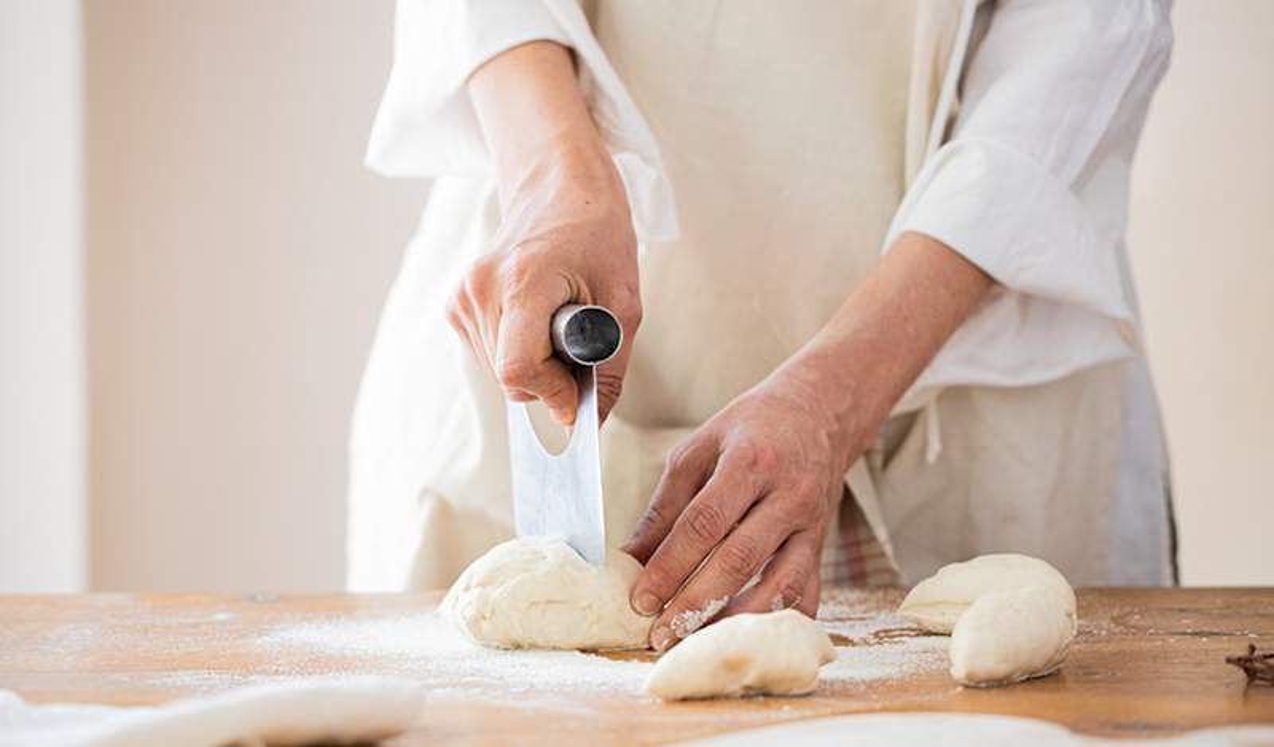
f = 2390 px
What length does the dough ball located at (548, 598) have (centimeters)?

9.5 centimeters

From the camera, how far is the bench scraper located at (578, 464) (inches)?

44.0 inches

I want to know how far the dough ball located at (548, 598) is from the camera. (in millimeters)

1098 millimeters

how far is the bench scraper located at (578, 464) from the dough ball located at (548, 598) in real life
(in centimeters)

6.5 centimeters

